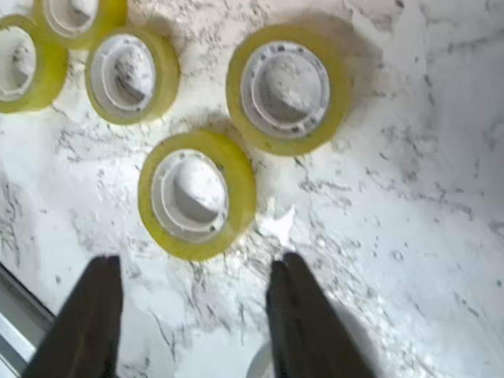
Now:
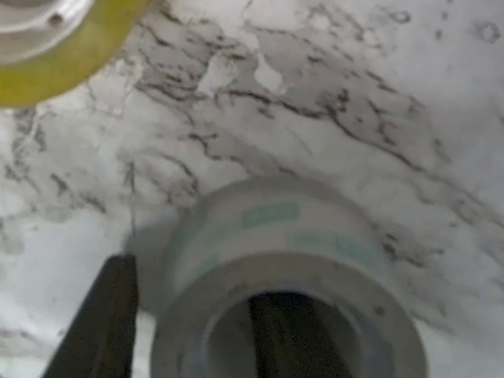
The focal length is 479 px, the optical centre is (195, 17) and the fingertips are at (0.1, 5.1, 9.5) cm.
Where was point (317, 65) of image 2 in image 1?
[322, 264]
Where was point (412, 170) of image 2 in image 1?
[374, 328]
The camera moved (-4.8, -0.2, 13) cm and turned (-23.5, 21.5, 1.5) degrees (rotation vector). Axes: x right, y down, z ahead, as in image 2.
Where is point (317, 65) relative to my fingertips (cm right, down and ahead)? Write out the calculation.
Match in image 1: (322, 264)
Lens distortion: small
Corrected for the turn = (322, 264) rotated by (23.5, -21.5, -1.5) degrees = (136, 43)
Disparity in x = 136 - 317 = -181 px
Pixels from centre = 136 - 195 = -59 px
Depth = (focal length * move right - pixels from centre * move ahead) / disparity = (479 * (-4.8) - (-59) * 13) / (-181) = (-2299.2 - (-767)) / (-181) = -1532.2 / (-181) = 8.5 cm
Right of the camera = (x - centre x) * depth / focal length = (317 - 195) * 8.5 / 479 = 2.2 cm
Down from the camera = (y - centre y) * depth / focal length = (65 - 17) * 8.5 / 479 = 0.9 cm
From the fingertips = (right, down, depth) - fingertips = (2.2, 0.9, 8.5) - (0.1, 5.1, 9.5) = (2.1, -4.2, -1.0) cm
Between the fingers? no
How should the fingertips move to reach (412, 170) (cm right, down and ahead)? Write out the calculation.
Match in image 1: (374, 328)
Lens distortion: small
Corrected for the turn = (374, 328) rotated by (23.5, -21.5, -1.5) degrees = (177, 84)
Disparity in x = 177 - 412 = -235 px
Pixels from centre = 177 - 195 = -18 px
Depth = (focal length * move right - pixels from centre * move ahead) / disparity = (479 * (-4.8) - (-18) * 13) / (-235) = (-2299.2 - (-234)) / (-235) = -2065.2 / (-235) = 8.8 cm
Right of the camera: about 4.0 cm
Down from the camera: about 2.6 cm
From the fingertips = (right, down, depth) - fingertips = (4.0, 2.6, 8.8) - (0.1, 5.1, 9.5) = (3.9, -2.5, -0.7) cm
Between the fingers? no
